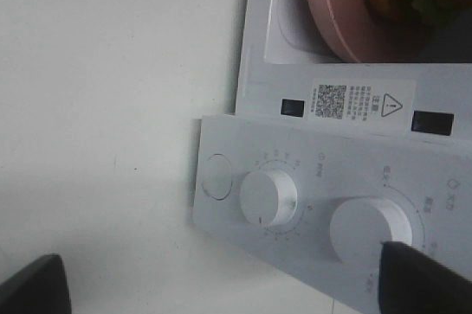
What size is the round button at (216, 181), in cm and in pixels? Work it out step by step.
Physical size ≈ 3.4 cm
Opposite edges: (216, 154), (216, 200)
Size in the image = 200 − 154 = 46 px
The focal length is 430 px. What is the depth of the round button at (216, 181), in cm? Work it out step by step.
Depth = focal length × physical size ÷ size in the image = 430 × 3.4 ÷ 46 = 31.8 cm
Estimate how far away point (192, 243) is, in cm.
38.9
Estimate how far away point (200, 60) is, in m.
0.349
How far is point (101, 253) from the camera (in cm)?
33.4
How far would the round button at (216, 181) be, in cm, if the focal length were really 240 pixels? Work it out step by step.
Depth = focal length × physical size ÷ size in the image = 240 × 3.4 ÷ 46 = 17.7 cm
